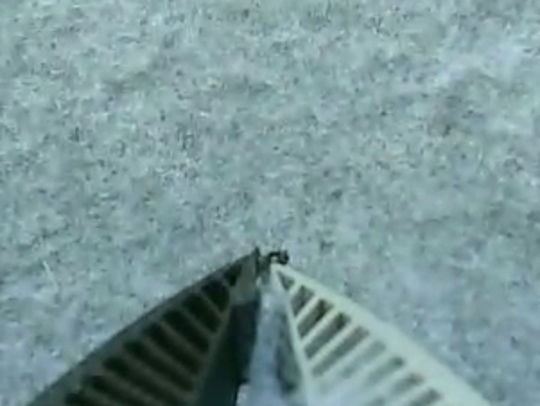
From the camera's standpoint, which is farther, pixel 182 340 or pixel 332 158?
pixel 332 158

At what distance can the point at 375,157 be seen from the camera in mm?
152

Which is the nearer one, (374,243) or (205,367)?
(205,367)

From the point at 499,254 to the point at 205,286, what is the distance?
0.179 ft

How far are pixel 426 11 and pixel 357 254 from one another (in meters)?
0.049

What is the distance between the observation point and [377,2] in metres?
0.157

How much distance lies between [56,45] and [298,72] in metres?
0.051

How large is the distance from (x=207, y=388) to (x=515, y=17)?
0.093 metres

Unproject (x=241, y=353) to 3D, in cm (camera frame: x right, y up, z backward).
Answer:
(-0.4, -2.2, -12.3)

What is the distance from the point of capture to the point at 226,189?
15.6 cm

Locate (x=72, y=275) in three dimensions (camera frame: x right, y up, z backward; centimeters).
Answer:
(-3.8, -1.4, -15.8)

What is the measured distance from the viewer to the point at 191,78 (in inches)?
6.32

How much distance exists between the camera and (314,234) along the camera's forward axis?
152 millimetres

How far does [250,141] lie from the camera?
0.157m

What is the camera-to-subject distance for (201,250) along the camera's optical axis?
0.155m

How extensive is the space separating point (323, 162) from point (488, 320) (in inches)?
1.62

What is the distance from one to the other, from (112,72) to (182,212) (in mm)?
33

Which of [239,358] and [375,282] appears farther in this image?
[375,282]

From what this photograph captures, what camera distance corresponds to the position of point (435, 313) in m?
0.146

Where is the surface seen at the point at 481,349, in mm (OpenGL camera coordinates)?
(37, -26, -144)

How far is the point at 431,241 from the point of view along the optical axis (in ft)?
0.486
